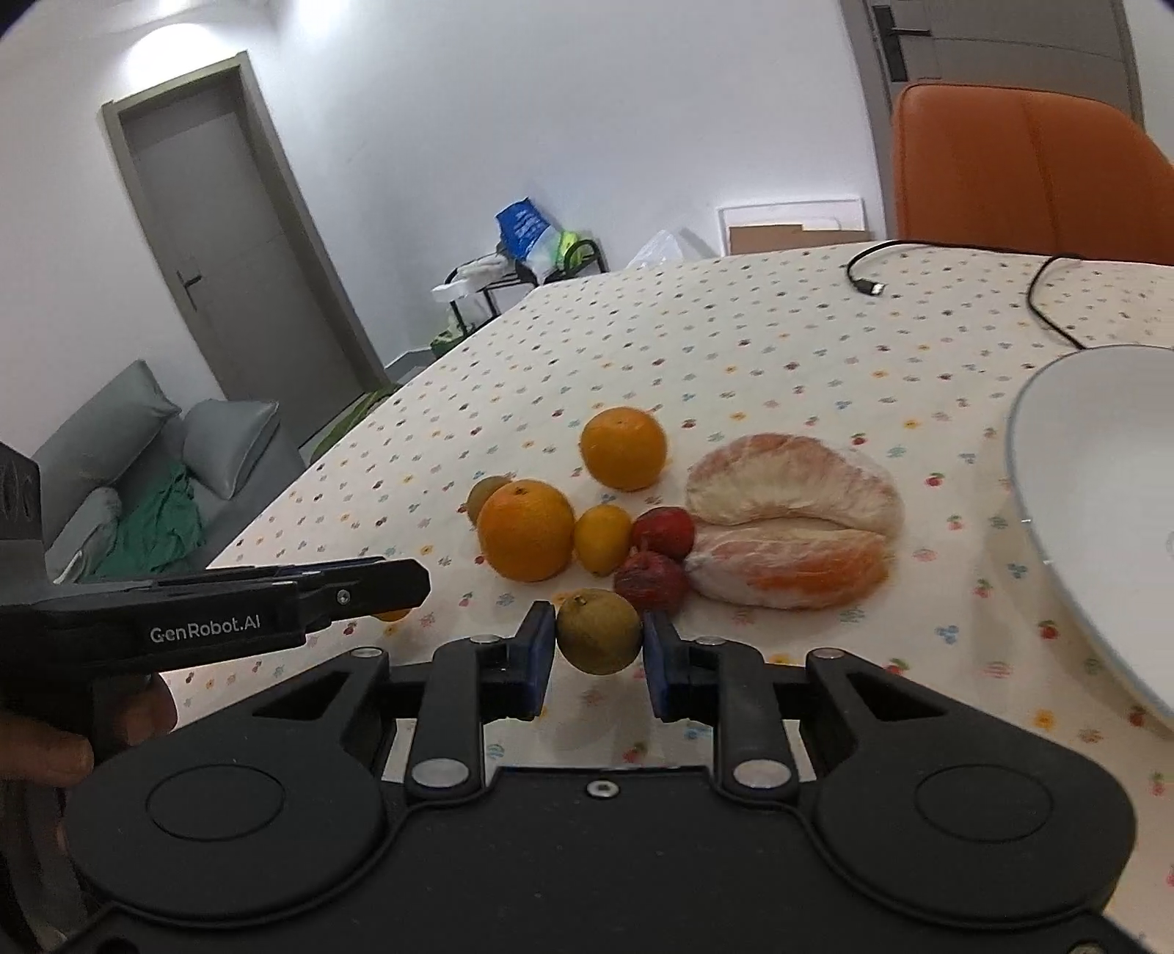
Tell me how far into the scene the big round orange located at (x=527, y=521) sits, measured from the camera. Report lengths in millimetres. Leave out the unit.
210
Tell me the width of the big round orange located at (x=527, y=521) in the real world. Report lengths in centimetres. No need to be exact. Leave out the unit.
4
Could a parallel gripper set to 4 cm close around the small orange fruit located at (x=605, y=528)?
yes
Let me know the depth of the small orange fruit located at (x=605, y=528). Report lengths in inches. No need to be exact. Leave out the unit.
8
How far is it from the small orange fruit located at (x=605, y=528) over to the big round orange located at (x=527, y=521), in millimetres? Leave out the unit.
30
